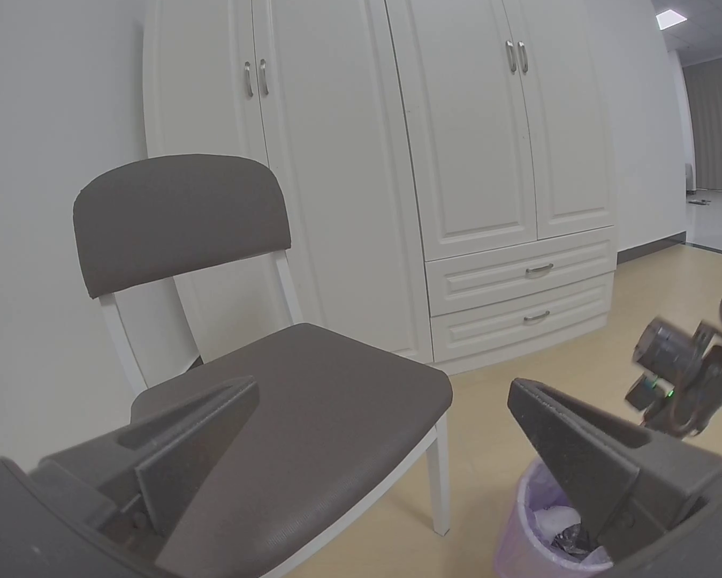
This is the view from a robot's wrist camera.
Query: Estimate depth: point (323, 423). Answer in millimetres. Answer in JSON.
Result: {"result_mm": 306}
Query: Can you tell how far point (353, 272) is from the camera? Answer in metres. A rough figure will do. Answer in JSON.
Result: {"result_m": 0.82}
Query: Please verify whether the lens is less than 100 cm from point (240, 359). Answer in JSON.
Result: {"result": true}
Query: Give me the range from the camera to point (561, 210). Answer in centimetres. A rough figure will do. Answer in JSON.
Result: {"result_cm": 77}
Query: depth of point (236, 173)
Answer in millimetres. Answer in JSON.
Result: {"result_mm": 474}
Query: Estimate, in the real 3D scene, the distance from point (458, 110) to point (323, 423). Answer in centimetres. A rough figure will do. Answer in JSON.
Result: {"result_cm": 82}
